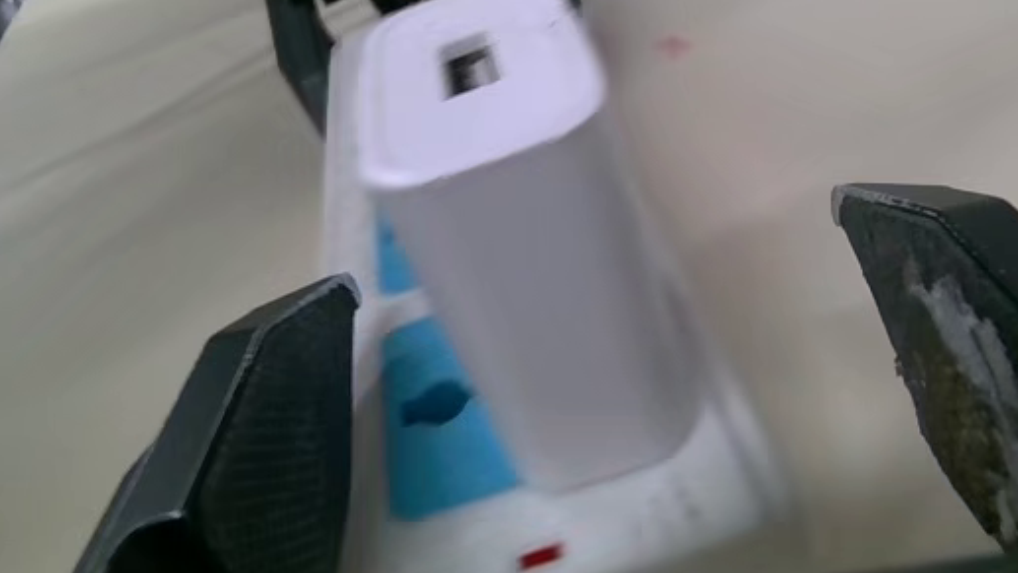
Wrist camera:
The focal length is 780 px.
[request] Do you know how wide the white charger @ 526,241 is?
[reply] 0.9 inches
[request] Can u tell how long the white charger @ 526,241 is
(A) 0.6 inches
(B) 1.2 inches
(C) 0.3 inches
(D) 2.6 inches
[reply] (D)
[request] So how far away from us is the white charger @ 526,241 in this picture?
(A) 3.0 inches
(B) 1.6 inches
[reply] (A)
